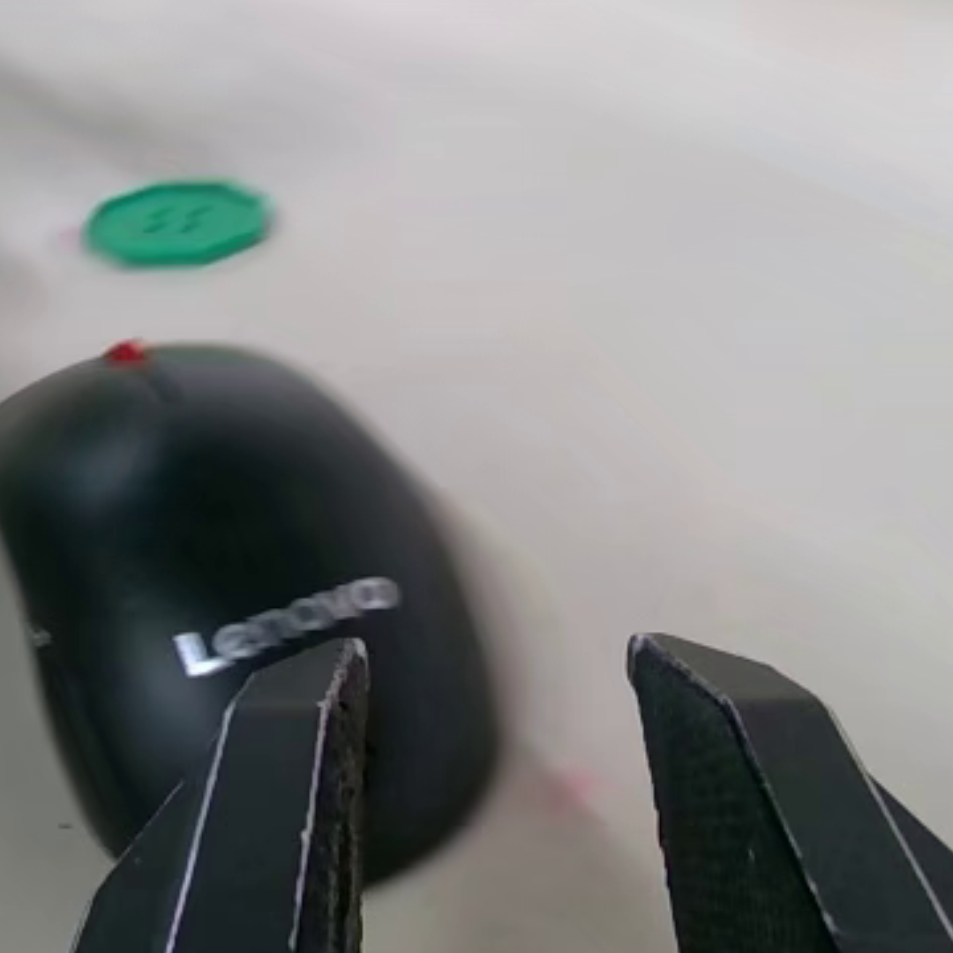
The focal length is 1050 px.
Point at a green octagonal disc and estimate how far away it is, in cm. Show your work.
Position in the image: (170, 223)
Opposite edges: (85, 228), (267, 218)
Span in the image = √((267 − 85)² + (228 − 218)²) = 182 px
Real span ≈ 5.1 cm
Distance from the camera = focal length × real span ÷ span in the image = 1050 × 5.1 ÷ 182 = 29.4 cm
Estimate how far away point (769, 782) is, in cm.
6.9
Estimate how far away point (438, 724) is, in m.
0.147
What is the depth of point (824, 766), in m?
0.070
